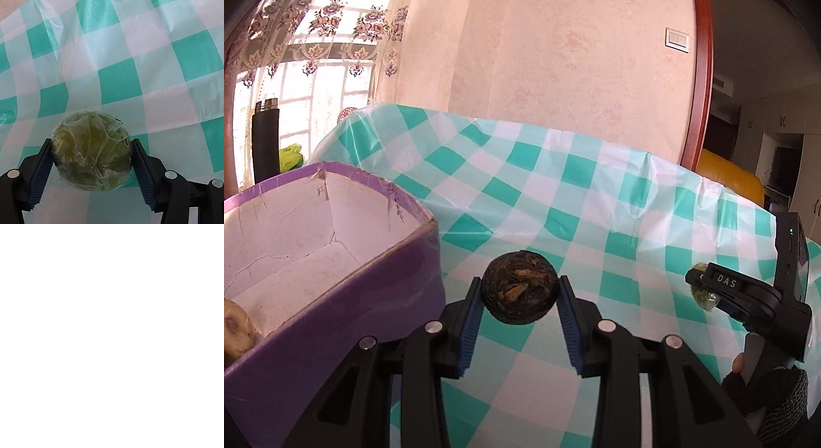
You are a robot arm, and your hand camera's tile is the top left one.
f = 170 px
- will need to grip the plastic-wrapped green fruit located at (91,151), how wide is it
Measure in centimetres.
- About 4.9cm.
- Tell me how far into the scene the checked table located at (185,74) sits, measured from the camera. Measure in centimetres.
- About 17.6cm.
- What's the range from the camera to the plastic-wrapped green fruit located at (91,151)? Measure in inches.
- About 3.7in.
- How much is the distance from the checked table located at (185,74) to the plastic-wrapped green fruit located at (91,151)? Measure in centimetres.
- About 15.3cm.
